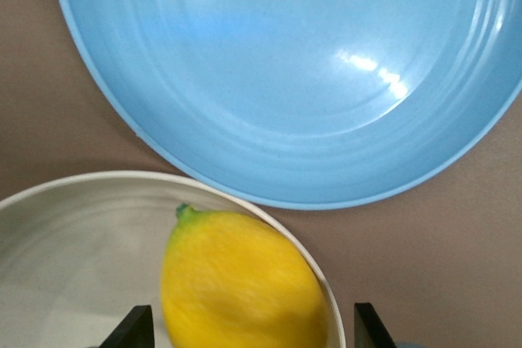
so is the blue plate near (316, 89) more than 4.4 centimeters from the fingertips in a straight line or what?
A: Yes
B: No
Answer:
A
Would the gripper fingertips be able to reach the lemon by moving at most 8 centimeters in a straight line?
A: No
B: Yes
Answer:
B
